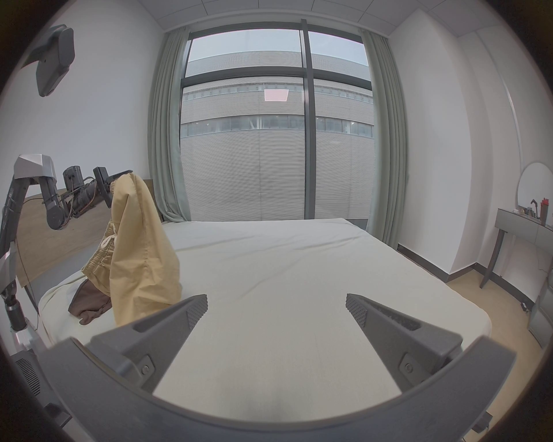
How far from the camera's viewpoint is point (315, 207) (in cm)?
150.9

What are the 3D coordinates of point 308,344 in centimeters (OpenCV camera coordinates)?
(8.3, 31.5, 30.8)

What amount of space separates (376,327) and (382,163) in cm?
171.7

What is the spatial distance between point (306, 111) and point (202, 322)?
1796 mm

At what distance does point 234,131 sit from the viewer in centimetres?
136.6

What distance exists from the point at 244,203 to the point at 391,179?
1596mm

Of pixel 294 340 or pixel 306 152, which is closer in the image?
pixel 294 340

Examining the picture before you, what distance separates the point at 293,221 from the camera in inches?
55.21

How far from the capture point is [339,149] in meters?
1.378

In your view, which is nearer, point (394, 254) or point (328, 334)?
point (328, 334)

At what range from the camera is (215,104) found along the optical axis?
126.6 centimetres

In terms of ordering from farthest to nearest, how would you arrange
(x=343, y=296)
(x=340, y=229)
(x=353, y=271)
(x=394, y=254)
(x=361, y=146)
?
(x=361, y=146)
(x=340, y=229)
(x=394, y=254)
(x=353, y=271)
(x=343, y=296)

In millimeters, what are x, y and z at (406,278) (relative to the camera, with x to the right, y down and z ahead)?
(579, 252, 502)

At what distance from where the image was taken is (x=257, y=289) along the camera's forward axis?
0.530 m

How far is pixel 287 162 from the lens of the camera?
1.499 m

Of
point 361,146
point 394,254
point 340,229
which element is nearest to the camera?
point 394,254

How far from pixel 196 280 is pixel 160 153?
1.367 m

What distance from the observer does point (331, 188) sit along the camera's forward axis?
1.470 meters

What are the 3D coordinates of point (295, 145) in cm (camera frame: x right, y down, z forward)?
(21.0, -79.5, 145.7)

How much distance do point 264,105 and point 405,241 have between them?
2173 millimetres

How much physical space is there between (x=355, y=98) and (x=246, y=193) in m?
1.639

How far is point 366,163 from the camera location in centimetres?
140.9

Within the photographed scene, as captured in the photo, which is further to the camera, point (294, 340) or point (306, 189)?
point (306, 189)
